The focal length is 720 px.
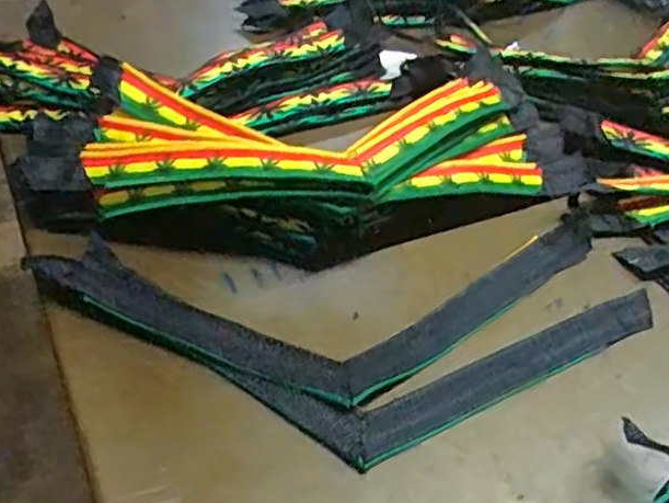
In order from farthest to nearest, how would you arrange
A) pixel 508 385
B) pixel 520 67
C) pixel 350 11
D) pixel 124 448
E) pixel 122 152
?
1. pixel 350 11
2. pixel 520 67
3. pixel 122 152
4. pixel 508 385
5. pixel 124 448

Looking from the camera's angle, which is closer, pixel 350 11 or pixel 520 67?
pixel 520 67

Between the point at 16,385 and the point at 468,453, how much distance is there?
3.344 feet

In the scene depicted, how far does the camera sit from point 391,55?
63.2 centimetres

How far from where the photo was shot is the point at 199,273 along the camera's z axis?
1.448 ft

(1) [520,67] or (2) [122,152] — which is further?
(1) [520,67]

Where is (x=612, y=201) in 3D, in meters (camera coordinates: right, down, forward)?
(0.193, -0.035, 0.500)

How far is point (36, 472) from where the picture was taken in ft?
3.532

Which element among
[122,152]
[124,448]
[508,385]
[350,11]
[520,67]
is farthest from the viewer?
[350,11]

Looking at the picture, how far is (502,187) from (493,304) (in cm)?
8.7

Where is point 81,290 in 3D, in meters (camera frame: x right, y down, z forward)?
(-0.146, 0.023, 0.411)

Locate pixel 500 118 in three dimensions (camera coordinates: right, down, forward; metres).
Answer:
(0.122, -0.097, 0.528)

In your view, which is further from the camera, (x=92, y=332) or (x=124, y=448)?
(x=92, y=332)

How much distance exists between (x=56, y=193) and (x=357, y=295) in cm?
19.5

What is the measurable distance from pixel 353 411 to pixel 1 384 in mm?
1003

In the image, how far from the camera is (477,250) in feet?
1.536

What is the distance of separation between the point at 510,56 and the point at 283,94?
0.183 m

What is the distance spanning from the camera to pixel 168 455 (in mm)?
355

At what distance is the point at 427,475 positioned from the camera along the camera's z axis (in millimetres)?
355

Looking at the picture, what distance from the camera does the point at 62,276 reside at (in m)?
0.417

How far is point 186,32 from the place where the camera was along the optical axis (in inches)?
28.19

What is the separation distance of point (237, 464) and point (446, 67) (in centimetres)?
35.8

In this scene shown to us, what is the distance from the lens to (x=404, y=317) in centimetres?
42.4
